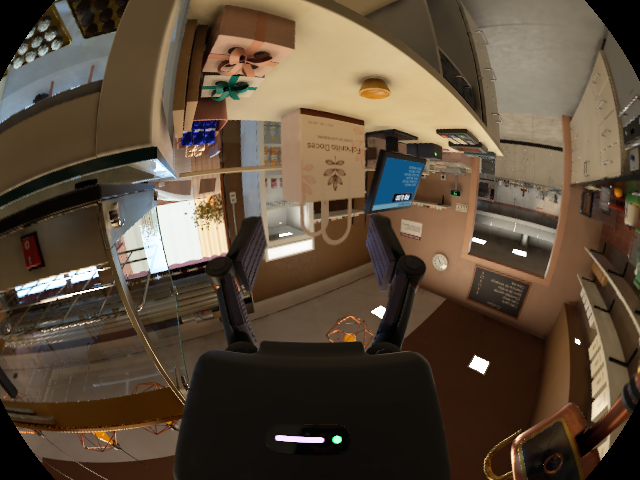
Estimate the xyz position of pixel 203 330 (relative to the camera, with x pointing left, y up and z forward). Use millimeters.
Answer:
(1546, -1201, 2396)

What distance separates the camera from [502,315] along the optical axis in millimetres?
2259

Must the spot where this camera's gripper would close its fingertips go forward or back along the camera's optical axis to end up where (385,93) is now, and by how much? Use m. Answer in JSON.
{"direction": "forward", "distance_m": 0.188}

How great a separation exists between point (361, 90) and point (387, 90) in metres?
0.05

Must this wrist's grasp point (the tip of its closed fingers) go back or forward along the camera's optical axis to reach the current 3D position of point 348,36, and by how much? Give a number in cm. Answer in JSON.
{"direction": "forward", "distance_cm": 4.9}

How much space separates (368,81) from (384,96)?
44 millimetres

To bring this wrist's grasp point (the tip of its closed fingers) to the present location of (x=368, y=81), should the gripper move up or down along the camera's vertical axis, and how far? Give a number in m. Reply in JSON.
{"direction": "up", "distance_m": 0.292}

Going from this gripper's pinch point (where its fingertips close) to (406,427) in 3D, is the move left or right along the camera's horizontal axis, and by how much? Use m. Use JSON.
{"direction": "right", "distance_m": 0.023}

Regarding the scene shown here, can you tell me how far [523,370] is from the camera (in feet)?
4.47

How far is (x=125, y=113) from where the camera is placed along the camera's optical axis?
83 millimetres

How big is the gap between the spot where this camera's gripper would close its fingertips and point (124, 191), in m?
0.22

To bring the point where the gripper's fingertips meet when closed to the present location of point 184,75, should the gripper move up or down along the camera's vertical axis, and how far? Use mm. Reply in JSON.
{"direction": "up", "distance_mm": 157}

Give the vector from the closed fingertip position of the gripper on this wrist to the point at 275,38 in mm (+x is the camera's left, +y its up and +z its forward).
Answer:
(43, 206, 13)

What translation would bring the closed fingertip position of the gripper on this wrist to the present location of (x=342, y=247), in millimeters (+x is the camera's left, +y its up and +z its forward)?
(-386, -129, 3517)

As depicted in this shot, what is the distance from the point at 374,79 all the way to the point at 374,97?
3.9 cm

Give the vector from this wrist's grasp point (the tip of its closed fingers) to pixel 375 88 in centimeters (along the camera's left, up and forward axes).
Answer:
(-10.2, 27.1, 17.5)

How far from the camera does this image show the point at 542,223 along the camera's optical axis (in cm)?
419.5

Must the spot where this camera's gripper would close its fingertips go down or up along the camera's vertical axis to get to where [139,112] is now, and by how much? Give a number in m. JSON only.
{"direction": "up", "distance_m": 0.084}

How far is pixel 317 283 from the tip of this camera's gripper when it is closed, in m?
3.42

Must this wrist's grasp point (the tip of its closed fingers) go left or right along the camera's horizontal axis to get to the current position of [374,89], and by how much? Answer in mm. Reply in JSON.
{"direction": "right", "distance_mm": 101}
